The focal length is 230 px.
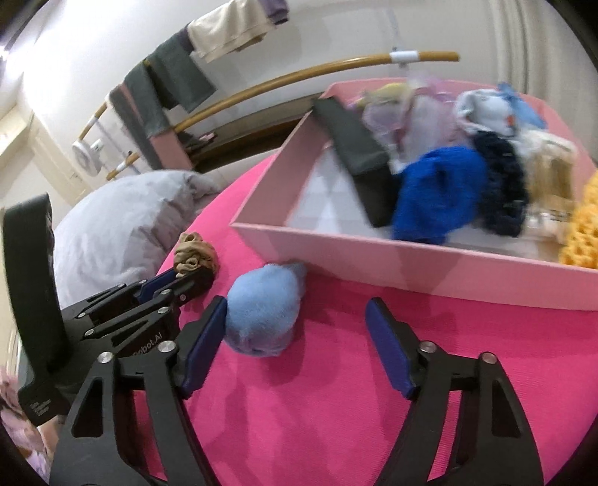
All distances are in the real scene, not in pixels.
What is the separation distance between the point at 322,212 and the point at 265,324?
106 mm

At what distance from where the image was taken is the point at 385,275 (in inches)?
4.61

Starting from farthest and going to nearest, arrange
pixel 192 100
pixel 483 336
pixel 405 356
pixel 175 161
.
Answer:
pixel 175 161, pixel 192 100, pixel 483 336, pixel 405 356

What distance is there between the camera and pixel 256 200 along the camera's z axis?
0.155m

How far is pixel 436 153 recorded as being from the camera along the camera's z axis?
95 millimetres

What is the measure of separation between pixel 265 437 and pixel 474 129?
242 millimetres

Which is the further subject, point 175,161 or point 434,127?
point 175,161

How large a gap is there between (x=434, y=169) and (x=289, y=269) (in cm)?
9.6

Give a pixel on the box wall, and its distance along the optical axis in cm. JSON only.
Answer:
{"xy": [411, 262], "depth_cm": 9.6}

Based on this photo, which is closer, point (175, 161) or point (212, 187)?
point (212, 187)

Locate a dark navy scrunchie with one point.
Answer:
[501, 187]

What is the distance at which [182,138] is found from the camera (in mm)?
1207

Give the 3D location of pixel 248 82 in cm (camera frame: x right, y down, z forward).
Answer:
(-29.7, -97.9, 115.5)

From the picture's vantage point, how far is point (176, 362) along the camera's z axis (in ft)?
0.211

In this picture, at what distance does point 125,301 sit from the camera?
139 mm

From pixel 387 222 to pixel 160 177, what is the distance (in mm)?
561

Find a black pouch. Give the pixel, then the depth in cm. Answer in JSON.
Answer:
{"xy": [359, 150], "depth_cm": 12.5}

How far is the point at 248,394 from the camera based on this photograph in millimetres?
118

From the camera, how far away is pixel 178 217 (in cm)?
47.2

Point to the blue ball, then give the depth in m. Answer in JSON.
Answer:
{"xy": [262, 308], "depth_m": 0.107}

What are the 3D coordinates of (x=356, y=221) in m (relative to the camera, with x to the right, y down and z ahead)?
(0.043, -0.014, 0.165)
